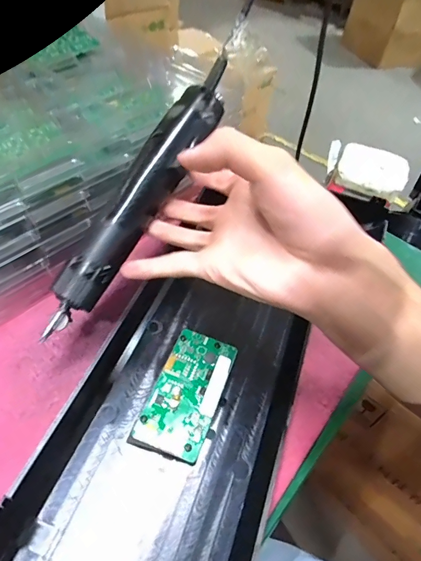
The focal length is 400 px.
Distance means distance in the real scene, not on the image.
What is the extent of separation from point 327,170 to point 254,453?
6.384 ft

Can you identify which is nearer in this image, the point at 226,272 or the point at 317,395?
the point at 226,272

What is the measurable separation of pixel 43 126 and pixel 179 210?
150 mm

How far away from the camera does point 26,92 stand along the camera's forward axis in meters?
0.388

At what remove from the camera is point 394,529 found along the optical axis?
2.560ft

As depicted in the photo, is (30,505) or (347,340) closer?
(347,340)

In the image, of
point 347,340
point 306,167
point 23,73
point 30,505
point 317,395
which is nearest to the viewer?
point 347,340

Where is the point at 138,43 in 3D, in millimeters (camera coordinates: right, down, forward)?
(-212, -702, 1182)

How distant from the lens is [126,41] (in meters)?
1.159

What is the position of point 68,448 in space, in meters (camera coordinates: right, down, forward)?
(-0.096, 0.113, 0.269)

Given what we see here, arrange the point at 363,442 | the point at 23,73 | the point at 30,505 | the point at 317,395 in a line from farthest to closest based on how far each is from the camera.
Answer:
the point at 363,442 → the point at 23,73 → the point at 317,395 → the point at 30,505

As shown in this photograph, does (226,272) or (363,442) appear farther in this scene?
(363,442)

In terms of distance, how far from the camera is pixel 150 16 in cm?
116.9

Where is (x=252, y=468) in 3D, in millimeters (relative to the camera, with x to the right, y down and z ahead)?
(28, 127, 270)

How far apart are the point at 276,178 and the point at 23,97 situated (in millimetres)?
308

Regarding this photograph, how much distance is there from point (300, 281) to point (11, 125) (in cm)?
29.9

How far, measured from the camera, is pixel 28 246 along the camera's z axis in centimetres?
31.4

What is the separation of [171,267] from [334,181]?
139.4cm

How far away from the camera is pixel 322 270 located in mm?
206

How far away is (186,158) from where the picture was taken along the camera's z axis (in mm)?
219

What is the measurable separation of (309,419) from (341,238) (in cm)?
16.4

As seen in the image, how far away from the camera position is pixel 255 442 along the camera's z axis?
0.283 m

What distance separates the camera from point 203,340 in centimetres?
32.7
